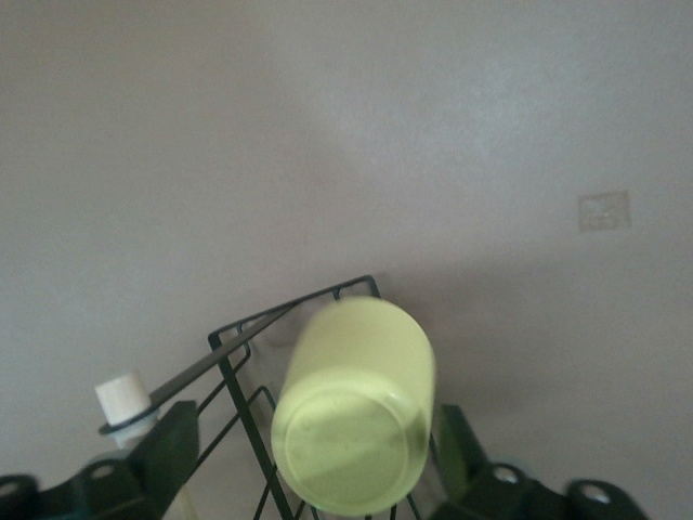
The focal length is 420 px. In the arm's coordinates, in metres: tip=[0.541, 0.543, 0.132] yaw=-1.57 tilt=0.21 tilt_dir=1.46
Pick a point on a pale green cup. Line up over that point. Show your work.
Pale green cup: at (354, 408)
Spot straight below the gripper: (321, 414)
Error right in the image ≈ 0.018 m
Error up in the image ≈ 0.014 m
Image right, in the arm's axes = (cos(yaw), sin(yaw)) = (cos(-1.57), sin(-1.57)) = (0.001, -1.000)
Image up, in the arm's axes = (-sin(yaw), cos(yaw)) = (1.000, 0.001)
Move = error right · image right + error up · image up = 0.018 · (0.001, -1.000) + 0.014 · (1.000, 0.001) = (0.014, -0.018) m
Target = tip + move = (0.541, 0.543) + (0.014, -0.018) = (0.555, 0.525) m
Distance to move = √(0.014² + (-0.018)²) = 0.023 m
Lined up to begin with (within 0.02 m)? 0.023 ≥ 0.02, so no
